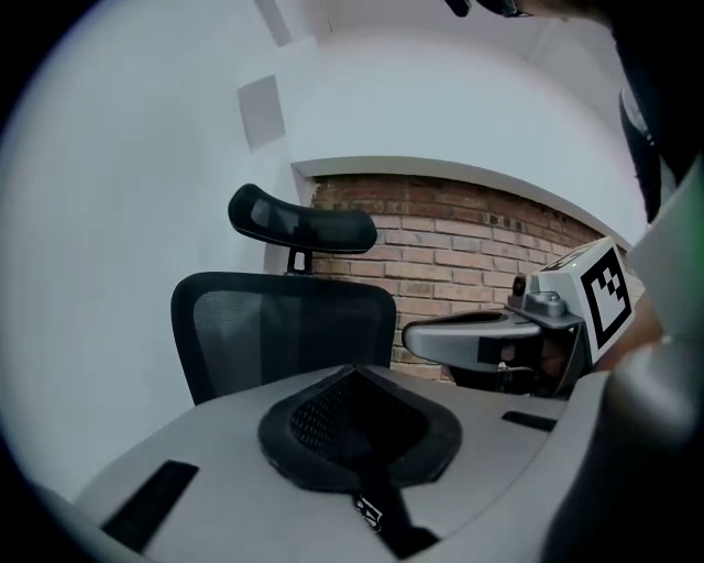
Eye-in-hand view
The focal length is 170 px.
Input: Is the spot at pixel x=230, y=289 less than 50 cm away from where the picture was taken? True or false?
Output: True
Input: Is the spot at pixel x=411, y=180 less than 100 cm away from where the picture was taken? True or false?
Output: True
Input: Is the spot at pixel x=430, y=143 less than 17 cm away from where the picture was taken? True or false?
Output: False
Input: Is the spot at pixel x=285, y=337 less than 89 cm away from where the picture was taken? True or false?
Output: True
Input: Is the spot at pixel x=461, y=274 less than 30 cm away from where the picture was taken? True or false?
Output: False
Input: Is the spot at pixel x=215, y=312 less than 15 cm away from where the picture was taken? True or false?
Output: False
